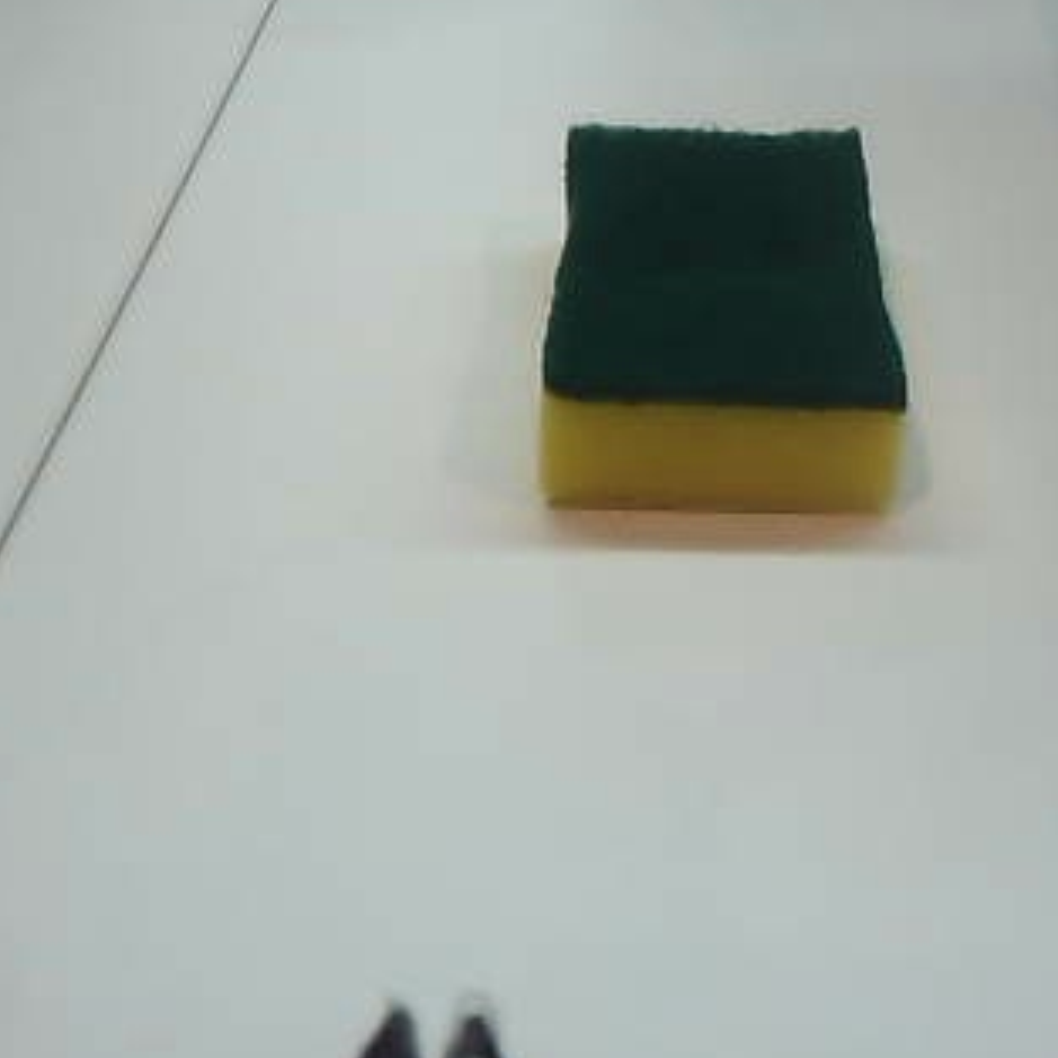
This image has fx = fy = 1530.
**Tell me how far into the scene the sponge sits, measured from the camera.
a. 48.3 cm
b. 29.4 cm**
b

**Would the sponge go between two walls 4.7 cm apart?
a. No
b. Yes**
a

